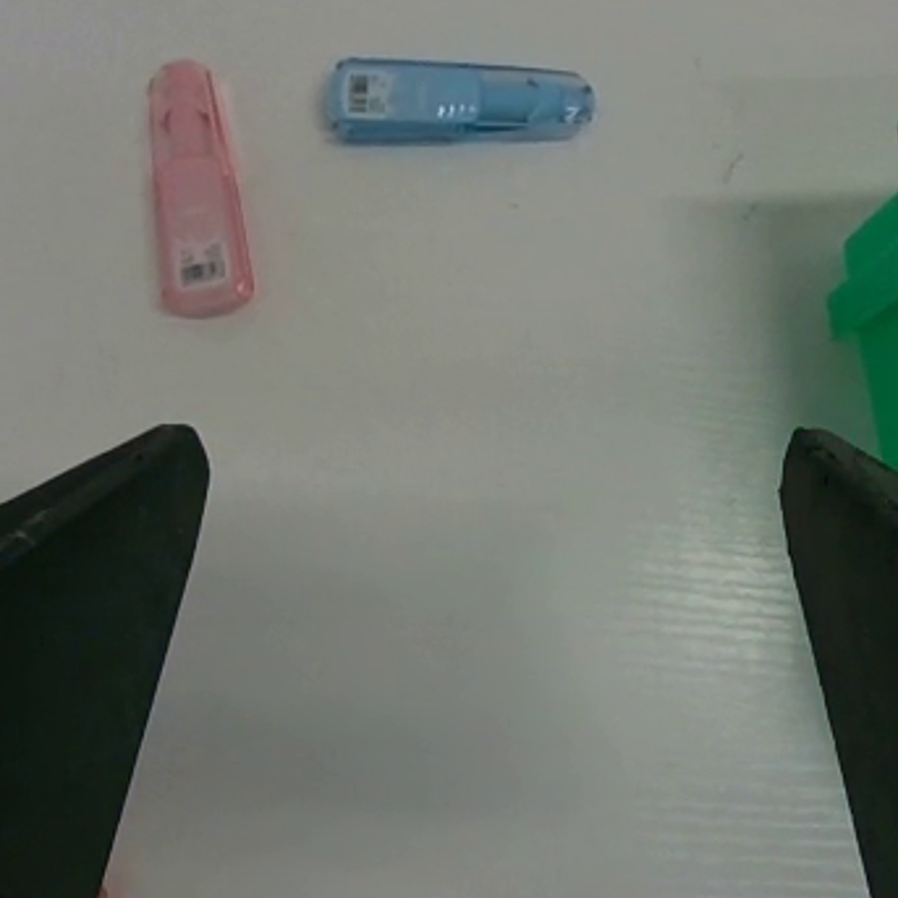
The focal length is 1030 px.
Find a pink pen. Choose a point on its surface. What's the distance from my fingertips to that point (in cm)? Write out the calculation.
Where the fingertips would meet: at (487, 448), depth ~ 14.9 cm
Pink pen: at (202, 263), depth ~ 30.6 cm
Forward = object depth - fingertip depth = 30.6 - 14.9 = 15.7 cm
Right of the fingertips ~ -9.2 cm
Down from the fingertips ~ -3.8 cm
Distance = sqrt(forward**2 + right**2 + down**2) = sqrt(15.7**2 + (-9.2)**2 + (-3.8)**2) = 18.6 cm
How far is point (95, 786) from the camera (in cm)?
11.3
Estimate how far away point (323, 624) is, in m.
0.29
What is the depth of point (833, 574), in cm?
12.6
